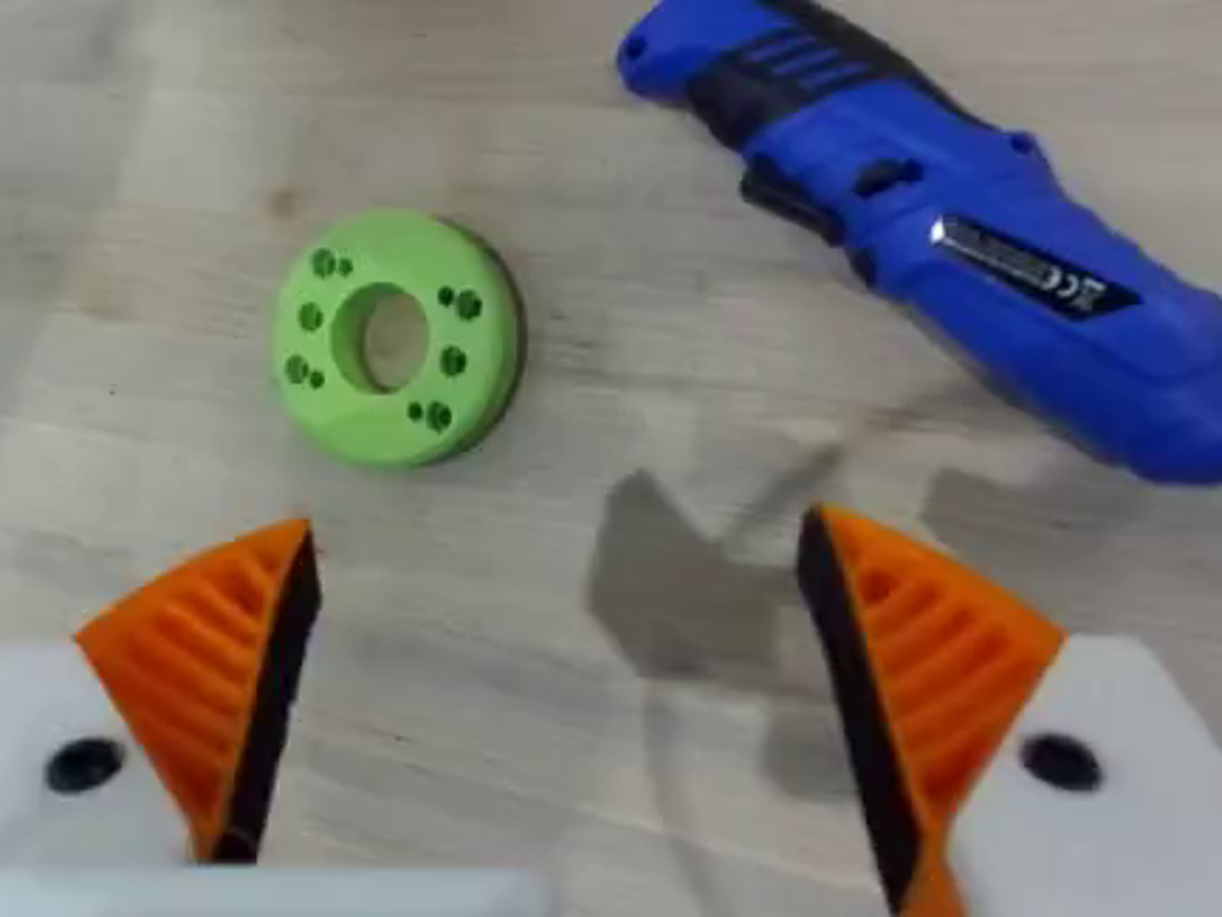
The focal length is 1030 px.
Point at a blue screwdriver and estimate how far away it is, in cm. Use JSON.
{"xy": [1107, 342], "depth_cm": 26.1}
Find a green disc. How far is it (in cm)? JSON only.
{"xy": [393, 252], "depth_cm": 35.1}
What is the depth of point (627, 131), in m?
0.341
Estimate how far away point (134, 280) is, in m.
0.411
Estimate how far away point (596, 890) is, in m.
0.359
